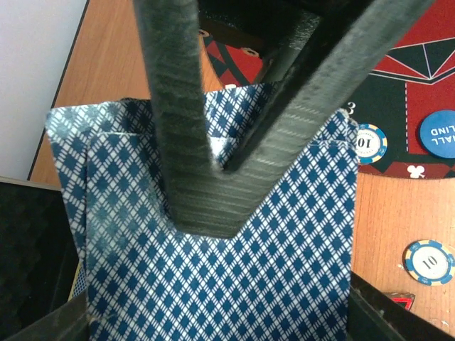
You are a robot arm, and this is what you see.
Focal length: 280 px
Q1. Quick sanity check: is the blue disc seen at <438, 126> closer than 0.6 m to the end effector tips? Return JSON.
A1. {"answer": true}

